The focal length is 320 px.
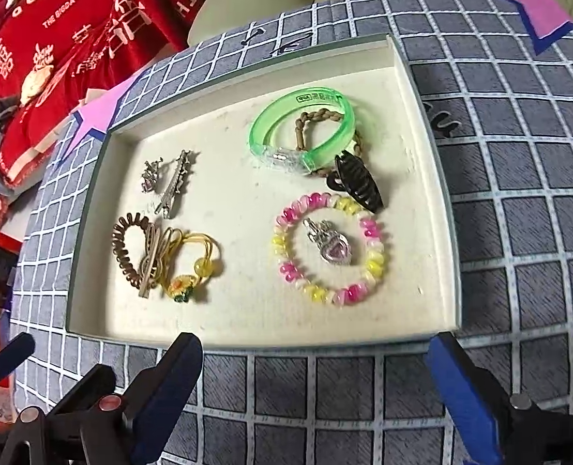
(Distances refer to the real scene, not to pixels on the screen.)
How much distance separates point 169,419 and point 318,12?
0.368 metres

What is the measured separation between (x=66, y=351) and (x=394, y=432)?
0.313 m

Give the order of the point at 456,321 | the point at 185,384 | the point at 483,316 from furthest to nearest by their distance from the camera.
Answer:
the point at 483,316
the point at 456,321
the point at 185,384

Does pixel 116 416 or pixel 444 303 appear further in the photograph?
pixel 444 303

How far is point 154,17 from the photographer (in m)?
0.603

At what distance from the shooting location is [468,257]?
158mm

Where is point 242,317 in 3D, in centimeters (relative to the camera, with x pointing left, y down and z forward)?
(2.8, 5.3, 19.3)

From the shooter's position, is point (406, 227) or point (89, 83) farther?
point (89, 83)

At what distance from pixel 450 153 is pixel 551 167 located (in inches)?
2.93

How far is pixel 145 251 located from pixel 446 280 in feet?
0.729

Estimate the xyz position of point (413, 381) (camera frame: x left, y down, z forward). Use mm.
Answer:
(-66, 79, 146)

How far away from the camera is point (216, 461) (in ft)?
0.547

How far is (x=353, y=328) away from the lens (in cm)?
16.7

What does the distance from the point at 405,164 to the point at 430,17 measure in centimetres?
18.3

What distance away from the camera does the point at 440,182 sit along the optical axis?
14.9 cm

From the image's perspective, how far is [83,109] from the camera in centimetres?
44.1

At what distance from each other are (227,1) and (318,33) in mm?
377

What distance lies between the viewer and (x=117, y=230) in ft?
0.768

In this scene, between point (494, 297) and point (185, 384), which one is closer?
point (185, 384)

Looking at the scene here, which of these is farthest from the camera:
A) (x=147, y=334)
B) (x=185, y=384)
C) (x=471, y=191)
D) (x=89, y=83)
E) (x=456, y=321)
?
(x=89, y=83)

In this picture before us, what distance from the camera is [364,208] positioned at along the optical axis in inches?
7.33

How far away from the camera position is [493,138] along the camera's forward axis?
0.175 m

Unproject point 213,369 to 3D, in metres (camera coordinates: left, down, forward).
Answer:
(0.049, 0.089, 0.191)
